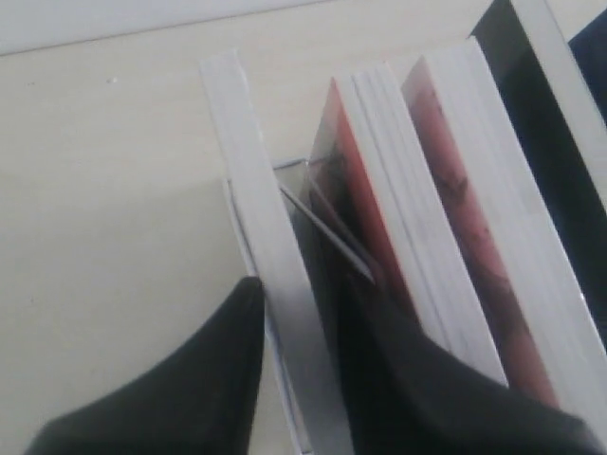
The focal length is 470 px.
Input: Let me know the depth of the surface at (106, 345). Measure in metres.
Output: 0.304 metres.
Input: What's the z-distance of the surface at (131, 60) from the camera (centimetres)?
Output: 35.2 centimetres.
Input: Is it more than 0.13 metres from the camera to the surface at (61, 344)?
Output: Yes.
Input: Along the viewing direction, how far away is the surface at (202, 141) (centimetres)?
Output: 34.3 centimetres.
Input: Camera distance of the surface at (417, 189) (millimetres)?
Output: 126 millimetres.
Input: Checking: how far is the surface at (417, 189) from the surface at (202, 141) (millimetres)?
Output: 245 millimetres.
